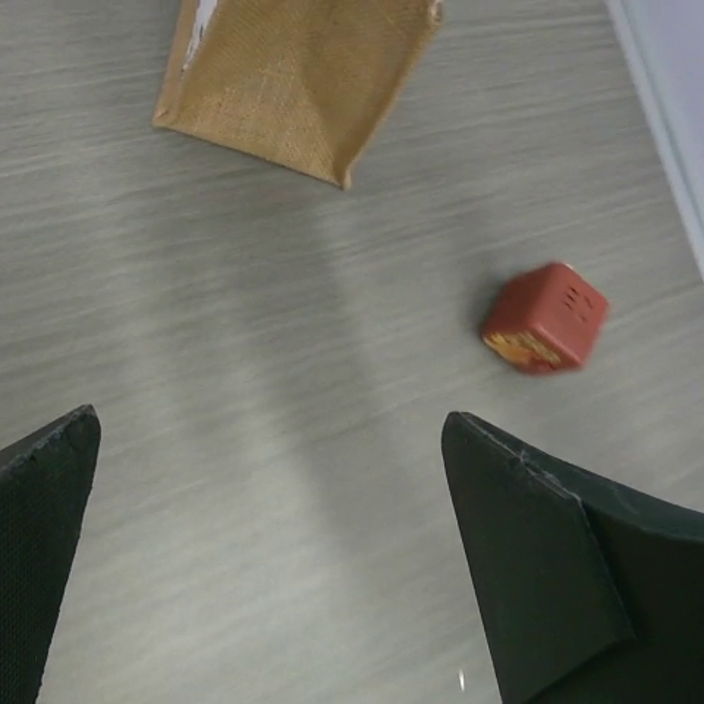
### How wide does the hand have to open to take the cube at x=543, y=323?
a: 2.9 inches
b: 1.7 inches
a

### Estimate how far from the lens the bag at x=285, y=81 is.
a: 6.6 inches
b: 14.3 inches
b

